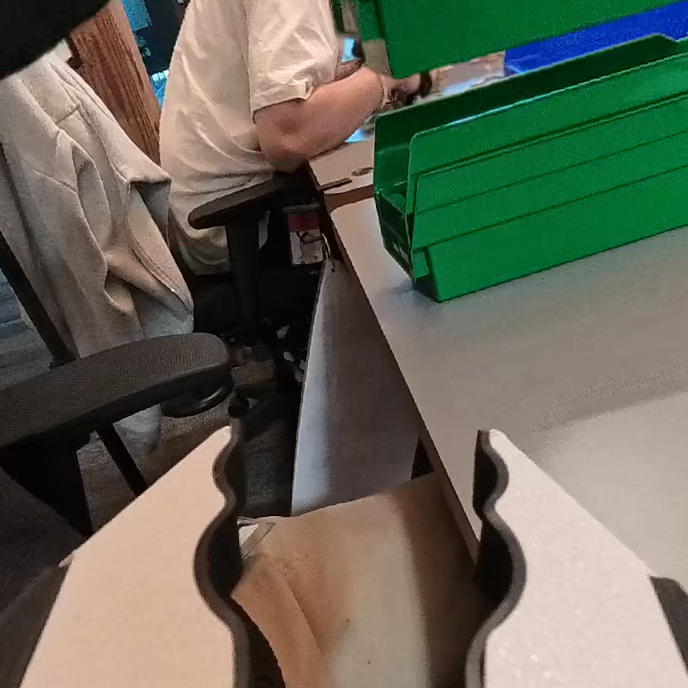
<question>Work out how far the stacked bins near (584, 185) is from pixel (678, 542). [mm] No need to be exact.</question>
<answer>roughly 324 millimetres</answer>
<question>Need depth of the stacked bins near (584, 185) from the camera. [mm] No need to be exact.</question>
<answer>roughly 521 millimetres</answer>
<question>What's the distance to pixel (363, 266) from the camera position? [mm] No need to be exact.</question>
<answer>roughly 661 millimetres</answer>
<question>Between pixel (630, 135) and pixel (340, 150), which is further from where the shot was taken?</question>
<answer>pixel (340, 150)</answer>
